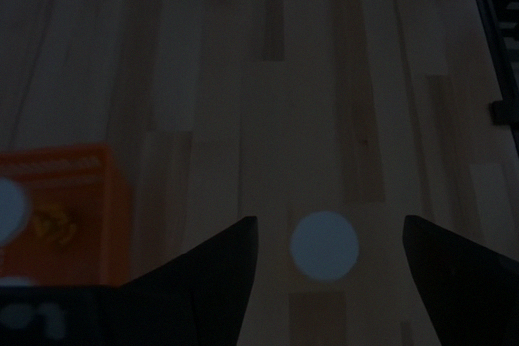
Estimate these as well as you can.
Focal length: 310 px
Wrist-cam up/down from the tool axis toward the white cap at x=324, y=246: Down
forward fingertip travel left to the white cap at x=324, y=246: 7.8cm
